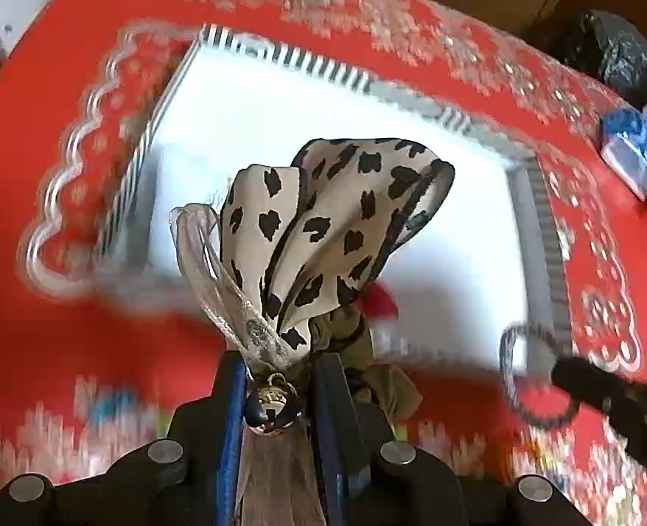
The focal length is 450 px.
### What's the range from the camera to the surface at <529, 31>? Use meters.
Its depth is about 0.950 meters.

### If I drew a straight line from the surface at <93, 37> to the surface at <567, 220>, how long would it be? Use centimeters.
Straight line: 50.0 centimeters.

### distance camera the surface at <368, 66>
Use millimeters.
The depth is 433 millimeters.

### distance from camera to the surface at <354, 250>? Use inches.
Roughly 5.2 inches.

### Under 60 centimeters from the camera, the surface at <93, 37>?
yes

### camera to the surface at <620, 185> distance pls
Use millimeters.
547 millimeters from the camera.

